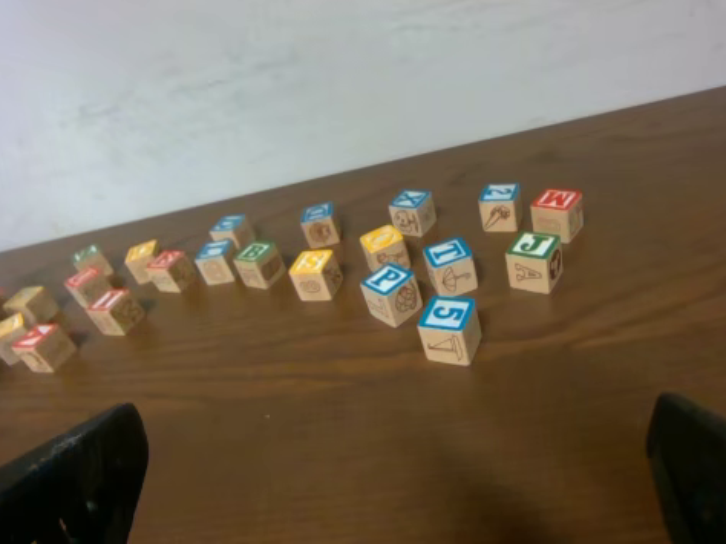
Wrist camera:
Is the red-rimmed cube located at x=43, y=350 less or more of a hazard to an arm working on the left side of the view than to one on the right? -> more
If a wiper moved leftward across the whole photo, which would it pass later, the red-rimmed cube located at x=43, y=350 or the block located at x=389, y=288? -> the red-rimmed cube
